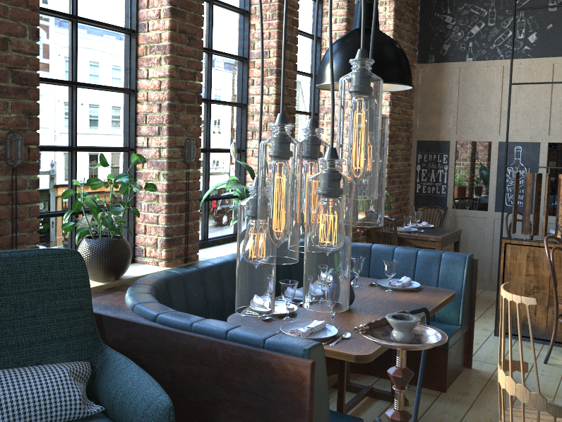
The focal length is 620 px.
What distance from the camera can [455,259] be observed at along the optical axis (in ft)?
14.3

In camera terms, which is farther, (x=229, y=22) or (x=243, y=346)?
(x=229, y=22)

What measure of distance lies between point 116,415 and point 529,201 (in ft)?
13.0

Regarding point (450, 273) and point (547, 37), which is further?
point (547, 37)

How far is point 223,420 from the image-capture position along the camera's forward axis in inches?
94.5

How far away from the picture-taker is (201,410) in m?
2.45

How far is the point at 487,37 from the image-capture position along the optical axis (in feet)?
22.6

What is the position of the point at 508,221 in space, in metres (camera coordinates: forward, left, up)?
(6.92, -2.47, -0.11)

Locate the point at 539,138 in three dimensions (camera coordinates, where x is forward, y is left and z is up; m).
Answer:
(6.70, -2.71, 0.76)

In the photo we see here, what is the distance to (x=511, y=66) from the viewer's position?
16.8ft

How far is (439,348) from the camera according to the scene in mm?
4037

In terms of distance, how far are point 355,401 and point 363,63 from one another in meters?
2.95

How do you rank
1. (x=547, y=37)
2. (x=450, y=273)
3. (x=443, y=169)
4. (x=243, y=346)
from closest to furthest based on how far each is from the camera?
(x=243, y=346)
(x=450, y=273)
(x=547, y=37)
(x=443, y=169)

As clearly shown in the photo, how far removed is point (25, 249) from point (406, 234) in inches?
169

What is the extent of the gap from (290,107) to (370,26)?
153 centimetres

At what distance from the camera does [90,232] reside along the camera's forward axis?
124 inches

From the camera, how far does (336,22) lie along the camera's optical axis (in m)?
5.57

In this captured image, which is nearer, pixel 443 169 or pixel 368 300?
pixel 368 300

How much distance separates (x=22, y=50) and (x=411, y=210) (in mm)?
5542

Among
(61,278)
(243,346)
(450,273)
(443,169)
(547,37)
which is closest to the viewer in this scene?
(243,346)

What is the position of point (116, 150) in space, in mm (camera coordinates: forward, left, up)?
(3505, 940, 347)

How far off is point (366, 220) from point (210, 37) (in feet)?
10.8

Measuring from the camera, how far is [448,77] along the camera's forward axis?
23.3 ft
